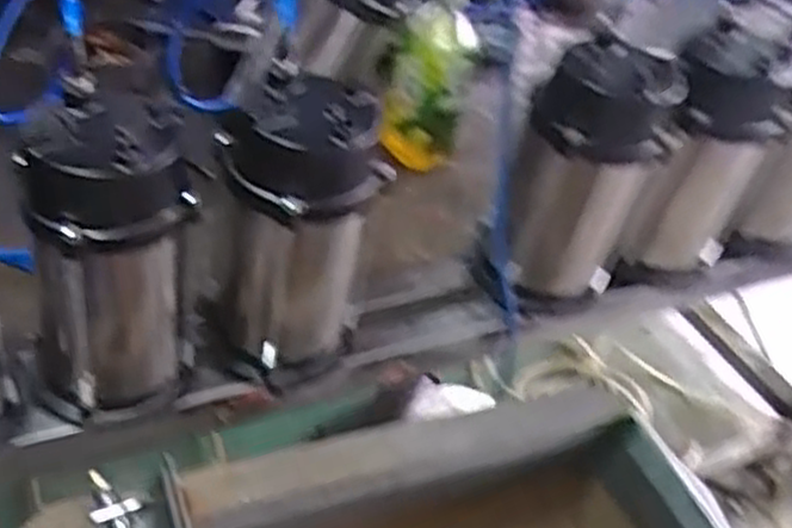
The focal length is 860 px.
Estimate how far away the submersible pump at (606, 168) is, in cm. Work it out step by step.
Edge pixels: (623, 40), (541, 308)
True size ≈ 26.9 cm
Size in the image = √((623 - 541)² + (308 - 40)²) = 280 px
Distance = focal length × true size / size in the image = 860 × 26.9 / 280 = 82.6 cm
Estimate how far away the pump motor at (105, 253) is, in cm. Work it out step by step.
Edge pixels: (82, 85), (119, 413)
True size ≈ 26.3 cm
Size in the image = √((119 - 82)² + (413 - 85)²) = 330 px
Distance = focal length × true size / size in the image = 860 × 26.3 / 330 = 68.5 cm
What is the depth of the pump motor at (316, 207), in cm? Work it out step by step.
Edge pixels: (327, 79), (241, 376)
True size ≈ 26.4 cm
Size in the image = √((327 - 241)² + (376 - 79)²) = 309 px
Distance = focal length × true size / size in the image = 860 × 26.4 / 309 = 73.5 cm
